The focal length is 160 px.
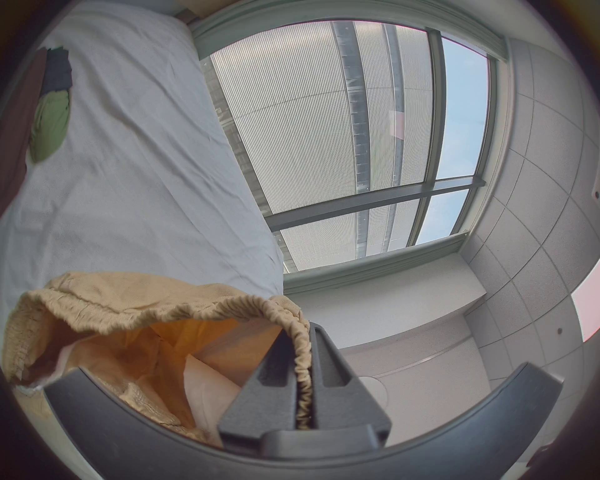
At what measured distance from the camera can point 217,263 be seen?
573 millimetres

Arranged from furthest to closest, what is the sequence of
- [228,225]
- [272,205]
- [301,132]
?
1. [272,205]
2. [301,132]
3. [228,225]

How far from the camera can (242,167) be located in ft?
3.78

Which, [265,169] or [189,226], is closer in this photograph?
[189,226]

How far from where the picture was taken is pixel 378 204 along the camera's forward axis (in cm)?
135.7

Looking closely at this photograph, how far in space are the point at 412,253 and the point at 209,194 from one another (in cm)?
217.7

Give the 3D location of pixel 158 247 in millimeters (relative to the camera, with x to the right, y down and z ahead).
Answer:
(-358, 18, 329)

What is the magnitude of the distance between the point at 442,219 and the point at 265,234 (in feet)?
7.25

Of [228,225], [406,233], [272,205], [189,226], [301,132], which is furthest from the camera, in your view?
[406,233]

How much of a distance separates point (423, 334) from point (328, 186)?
2.53m

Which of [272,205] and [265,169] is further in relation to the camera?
[272,205]

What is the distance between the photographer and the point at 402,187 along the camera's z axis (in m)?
1.39

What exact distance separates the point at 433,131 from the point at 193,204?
1.81 m

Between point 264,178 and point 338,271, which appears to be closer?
point 264,178

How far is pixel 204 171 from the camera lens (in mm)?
582

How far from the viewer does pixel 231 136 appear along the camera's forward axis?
0.97 metres

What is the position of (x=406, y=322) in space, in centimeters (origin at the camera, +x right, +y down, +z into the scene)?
(126.0, 98.0, 157.2)

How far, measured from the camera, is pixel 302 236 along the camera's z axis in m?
1.59

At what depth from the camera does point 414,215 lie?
159.9 centimetres

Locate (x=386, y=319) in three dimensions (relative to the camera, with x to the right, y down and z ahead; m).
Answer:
(1.026, 0.945, 1.670)

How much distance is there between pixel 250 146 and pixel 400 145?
1.23 metres

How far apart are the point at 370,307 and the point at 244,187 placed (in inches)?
74.21

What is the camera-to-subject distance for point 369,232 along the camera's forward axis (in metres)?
1.65
